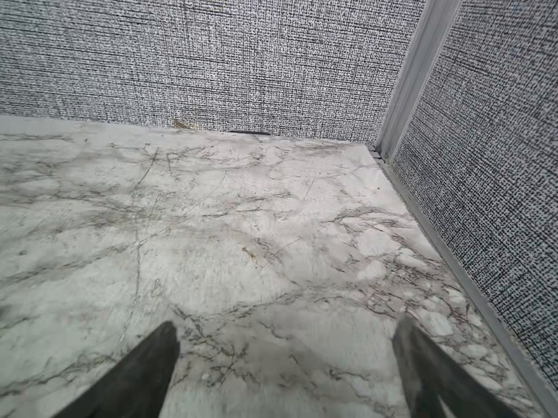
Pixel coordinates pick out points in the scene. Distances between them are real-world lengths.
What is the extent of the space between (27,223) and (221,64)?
0.36 metres

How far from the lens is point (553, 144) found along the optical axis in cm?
23.7

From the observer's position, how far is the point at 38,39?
16.06 inches

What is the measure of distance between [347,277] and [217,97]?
1.337 ft

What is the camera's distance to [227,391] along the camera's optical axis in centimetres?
17.9

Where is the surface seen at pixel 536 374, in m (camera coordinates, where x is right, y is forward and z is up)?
(0.260, 0.230, -0.156)

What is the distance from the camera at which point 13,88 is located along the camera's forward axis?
1.470ft

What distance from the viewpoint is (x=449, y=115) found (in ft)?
1.20

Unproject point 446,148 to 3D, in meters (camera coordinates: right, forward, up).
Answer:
(0.276, 0.369, 0.093)

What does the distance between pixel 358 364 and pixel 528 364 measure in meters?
0.20

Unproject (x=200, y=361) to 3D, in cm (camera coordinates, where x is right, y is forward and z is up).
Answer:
(-6.2, 19.1, -11.3)

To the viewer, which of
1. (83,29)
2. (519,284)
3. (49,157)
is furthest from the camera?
(83,29)

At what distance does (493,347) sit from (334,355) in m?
0.15

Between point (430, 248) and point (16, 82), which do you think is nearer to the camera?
point (430, 248)

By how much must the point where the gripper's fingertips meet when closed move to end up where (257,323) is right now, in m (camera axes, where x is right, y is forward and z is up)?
(-0.023, 0.119, -0.048)

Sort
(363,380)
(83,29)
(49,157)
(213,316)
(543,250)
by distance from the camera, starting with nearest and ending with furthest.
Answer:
(363,380)
(213,316)
(543,250)
(49,157)
(83,29)

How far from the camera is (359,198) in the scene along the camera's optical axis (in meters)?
0.36

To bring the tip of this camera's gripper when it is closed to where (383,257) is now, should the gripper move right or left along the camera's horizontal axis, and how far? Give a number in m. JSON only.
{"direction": "right", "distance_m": 0.124}

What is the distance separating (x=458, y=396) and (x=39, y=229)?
0.38 m

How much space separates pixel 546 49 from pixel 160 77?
564mm

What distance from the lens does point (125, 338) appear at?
0.654ft

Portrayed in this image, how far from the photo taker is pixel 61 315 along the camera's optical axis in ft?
0.68

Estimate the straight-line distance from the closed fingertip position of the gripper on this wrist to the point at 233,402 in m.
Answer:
0.12

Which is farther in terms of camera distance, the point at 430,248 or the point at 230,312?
the point at 430,248

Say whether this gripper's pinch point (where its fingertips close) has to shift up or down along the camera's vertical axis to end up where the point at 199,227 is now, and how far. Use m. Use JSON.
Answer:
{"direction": "up", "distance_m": 0.028}

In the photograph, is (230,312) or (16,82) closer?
(230,312)

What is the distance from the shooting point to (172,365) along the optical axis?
3.77 inches
